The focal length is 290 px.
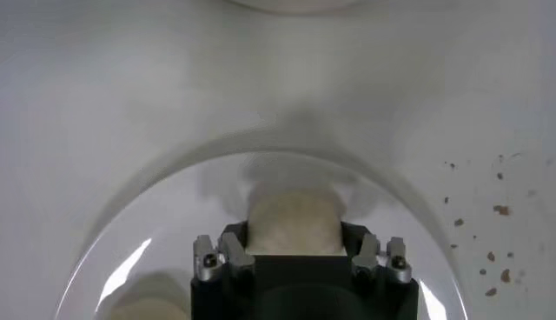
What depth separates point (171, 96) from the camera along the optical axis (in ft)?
0.83

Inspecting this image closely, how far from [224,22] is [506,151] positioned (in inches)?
11.02

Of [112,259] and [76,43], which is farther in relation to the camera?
[76,43]

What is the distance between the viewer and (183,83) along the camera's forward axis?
0.829ft

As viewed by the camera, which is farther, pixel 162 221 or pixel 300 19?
pixel 300 19

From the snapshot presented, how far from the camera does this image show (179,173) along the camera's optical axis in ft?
0.74

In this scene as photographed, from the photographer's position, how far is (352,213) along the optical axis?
234 mm

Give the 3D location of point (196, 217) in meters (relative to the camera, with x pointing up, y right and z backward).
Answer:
(-0.046, -0.069, -0.233)

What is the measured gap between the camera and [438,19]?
26.1cm

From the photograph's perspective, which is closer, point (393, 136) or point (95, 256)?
point (95, 256)

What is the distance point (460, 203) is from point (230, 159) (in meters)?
0.20

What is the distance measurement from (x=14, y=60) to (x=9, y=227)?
0.15m

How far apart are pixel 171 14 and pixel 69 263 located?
234 millimetres

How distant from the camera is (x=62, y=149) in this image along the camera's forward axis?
0.810ft

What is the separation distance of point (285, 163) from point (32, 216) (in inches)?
8.71

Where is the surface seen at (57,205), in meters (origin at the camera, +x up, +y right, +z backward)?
(-0.038, -0.193, -0.243)

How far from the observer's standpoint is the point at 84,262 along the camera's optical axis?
21.5cm

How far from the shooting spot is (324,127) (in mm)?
251

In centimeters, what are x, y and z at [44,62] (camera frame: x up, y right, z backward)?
(8.9, -21.3, -25.4)

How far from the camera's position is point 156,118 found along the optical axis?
0.820ft

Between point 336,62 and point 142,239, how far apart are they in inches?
8.78
